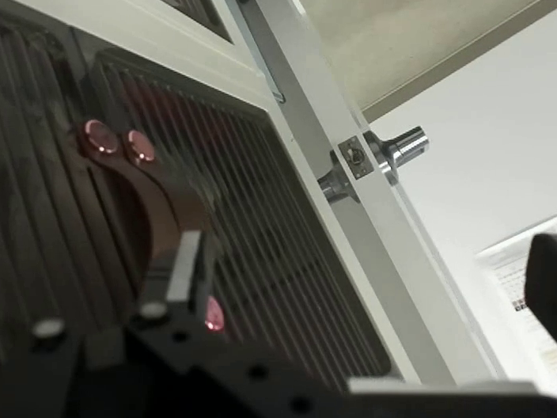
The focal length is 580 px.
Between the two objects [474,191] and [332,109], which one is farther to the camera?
[474,191]

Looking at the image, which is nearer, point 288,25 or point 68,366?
point 68,366

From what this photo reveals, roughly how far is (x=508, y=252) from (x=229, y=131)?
3096 millimetres

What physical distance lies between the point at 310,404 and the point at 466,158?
11.191ft

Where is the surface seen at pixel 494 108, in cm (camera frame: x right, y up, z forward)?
(120.2, 56.7, 327.9)

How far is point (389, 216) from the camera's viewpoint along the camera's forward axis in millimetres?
786

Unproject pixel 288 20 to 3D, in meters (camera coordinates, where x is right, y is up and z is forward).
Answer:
(0.015, 0.288, 0.880)

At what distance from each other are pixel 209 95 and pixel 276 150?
0.072m

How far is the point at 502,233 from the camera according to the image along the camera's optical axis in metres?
3.215

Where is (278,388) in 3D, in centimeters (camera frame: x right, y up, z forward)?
(0.0, -2.7, 8.9)

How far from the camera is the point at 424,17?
2.762 m

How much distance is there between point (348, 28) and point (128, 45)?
93.58 inches

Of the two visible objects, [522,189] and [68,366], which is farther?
[522,189]

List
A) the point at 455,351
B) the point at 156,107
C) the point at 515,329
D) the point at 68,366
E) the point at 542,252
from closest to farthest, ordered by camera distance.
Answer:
1. the point at 68,366
2. the point at 542,252
3. the point at 156,107
4. the point at 455,351
5. the point at 515,329

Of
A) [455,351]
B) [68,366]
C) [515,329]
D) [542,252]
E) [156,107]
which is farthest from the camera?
[515,329]

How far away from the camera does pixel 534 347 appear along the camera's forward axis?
3.078 meters

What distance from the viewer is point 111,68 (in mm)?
292

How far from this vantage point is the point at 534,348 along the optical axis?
10.095 ft

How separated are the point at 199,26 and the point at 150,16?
67 mm

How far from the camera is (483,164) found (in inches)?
129.20

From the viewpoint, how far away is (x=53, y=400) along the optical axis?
9.0cm

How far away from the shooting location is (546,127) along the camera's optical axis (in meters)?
3.179

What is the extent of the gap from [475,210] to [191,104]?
10.320ft
